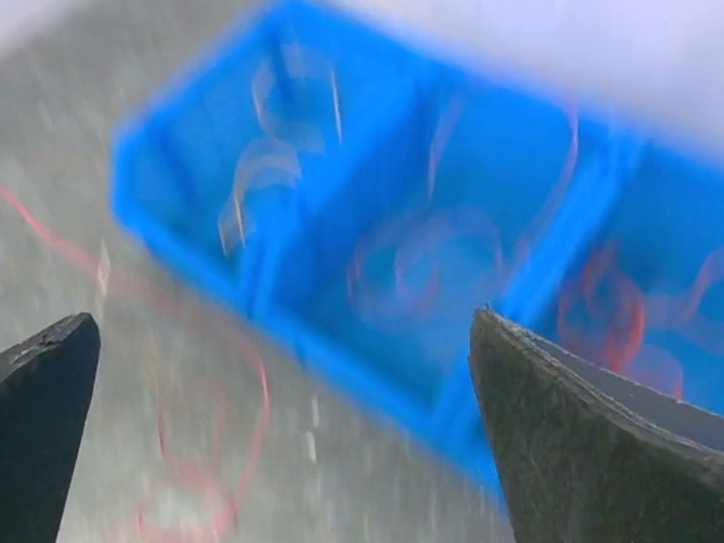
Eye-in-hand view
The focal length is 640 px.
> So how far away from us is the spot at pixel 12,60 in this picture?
Approx. 67.4 centimeters.
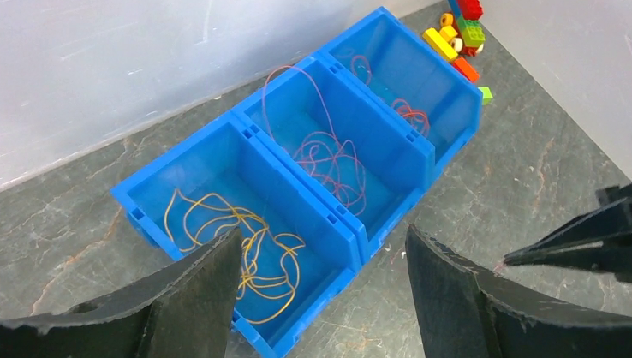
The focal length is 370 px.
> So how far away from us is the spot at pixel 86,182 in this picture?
Approx. 47.1 centimeters.
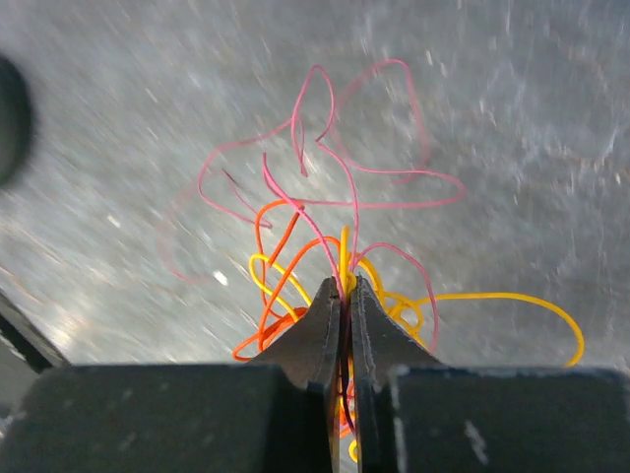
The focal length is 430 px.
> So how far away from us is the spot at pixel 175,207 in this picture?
Approx. 30.9 centimeters.
